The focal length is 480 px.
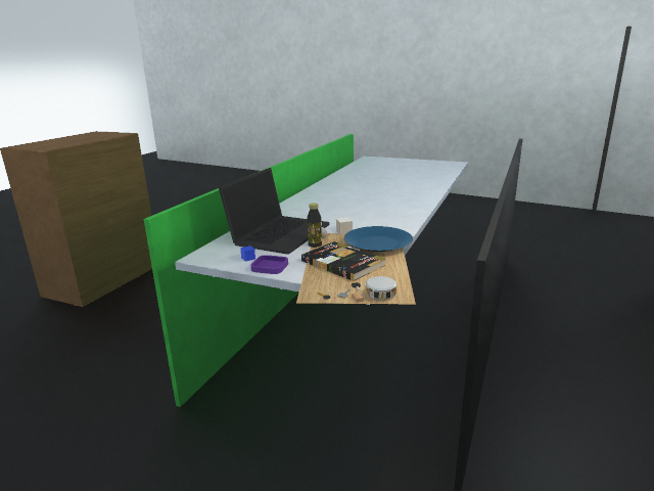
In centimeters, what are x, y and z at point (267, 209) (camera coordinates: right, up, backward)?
(-23.4, 14.2, -186.4)

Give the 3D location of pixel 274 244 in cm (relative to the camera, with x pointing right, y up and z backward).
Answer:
(-18.3, 0.2, -165.2)

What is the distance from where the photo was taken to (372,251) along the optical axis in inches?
62.88

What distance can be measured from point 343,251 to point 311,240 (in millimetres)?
148

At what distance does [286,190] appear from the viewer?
237.7 centimetres

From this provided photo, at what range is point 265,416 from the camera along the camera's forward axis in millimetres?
1747

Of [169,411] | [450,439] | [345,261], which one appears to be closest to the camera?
[345,261]

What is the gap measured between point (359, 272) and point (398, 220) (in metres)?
0.56

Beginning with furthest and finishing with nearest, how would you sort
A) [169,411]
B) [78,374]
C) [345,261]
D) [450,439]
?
[78,374] > [169,411] > [450,439] > [345,261]

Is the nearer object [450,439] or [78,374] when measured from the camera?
[450,439]

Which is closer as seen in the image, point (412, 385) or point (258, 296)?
point (412, 385)

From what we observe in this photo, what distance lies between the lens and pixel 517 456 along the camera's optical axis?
5.077 feet

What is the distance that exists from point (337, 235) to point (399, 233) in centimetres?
22.4

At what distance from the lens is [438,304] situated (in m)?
2.50

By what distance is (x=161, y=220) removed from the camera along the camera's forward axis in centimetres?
159.0

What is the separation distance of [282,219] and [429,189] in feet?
2.67

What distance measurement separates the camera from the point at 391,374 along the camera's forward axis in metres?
1.96

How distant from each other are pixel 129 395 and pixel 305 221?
97.5 centimetres

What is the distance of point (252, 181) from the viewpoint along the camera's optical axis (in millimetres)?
1790

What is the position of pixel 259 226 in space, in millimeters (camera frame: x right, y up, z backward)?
(-259, 72, -1812)

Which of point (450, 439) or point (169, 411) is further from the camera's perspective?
point (169, 411)

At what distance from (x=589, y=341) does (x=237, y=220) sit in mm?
1656

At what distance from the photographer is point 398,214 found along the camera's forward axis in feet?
6.49
